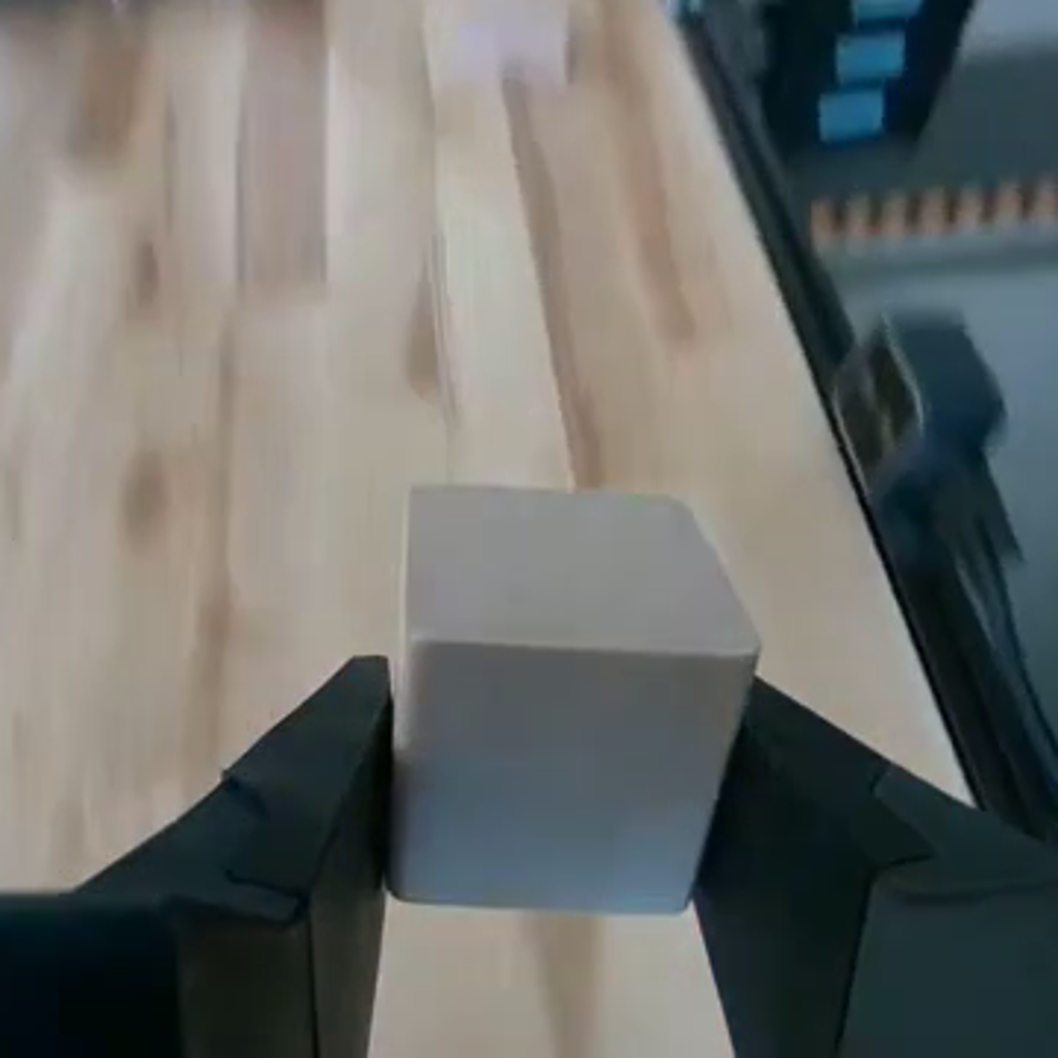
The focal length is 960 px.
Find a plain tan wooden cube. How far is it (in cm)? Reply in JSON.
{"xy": [559, 692], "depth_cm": 7.8}
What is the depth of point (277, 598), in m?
0.32
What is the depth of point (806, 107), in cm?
65.7
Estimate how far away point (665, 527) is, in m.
0.10
